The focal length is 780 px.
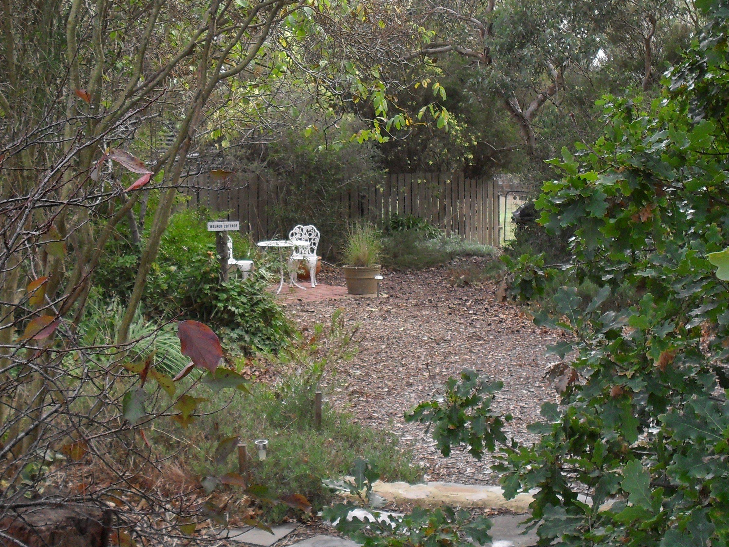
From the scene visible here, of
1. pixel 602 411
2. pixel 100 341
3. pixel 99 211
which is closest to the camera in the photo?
pixel 602 411

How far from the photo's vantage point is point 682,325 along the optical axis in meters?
1.89

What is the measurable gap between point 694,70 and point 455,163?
46.6ft

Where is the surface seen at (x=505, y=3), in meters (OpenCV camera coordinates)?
(2.18, -4.15, 11.66)

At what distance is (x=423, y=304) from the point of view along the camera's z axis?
1141 centimetres

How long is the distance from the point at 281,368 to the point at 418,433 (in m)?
1.62

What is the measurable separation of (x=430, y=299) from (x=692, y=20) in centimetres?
543

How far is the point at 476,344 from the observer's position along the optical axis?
9139 mm

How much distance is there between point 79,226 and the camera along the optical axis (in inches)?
93.3

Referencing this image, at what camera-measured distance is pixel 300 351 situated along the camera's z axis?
7852 millimetres

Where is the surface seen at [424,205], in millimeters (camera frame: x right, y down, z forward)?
(1329, -1499, 17036)

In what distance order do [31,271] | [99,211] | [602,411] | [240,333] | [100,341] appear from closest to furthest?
[602,411]
[31,271]
[99,211]
[100,341]
[240,333]

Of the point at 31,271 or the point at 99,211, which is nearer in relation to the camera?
the point at 31,271

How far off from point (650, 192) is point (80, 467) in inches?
111

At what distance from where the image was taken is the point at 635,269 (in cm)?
210

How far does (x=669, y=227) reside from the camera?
2.17 metres

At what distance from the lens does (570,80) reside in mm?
12249

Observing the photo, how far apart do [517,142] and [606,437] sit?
14947mm

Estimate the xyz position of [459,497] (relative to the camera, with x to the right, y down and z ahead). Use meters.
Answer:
(0.53, 1.23, 4.38)

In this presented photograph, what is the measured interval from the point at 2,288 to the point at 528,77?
10.0 meters

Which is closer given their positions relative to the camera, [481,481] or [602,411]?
[602,411]

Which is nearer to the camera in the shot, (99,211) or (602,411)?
(602,411)

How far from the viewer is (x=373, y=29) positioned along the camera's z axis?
7.18 metres
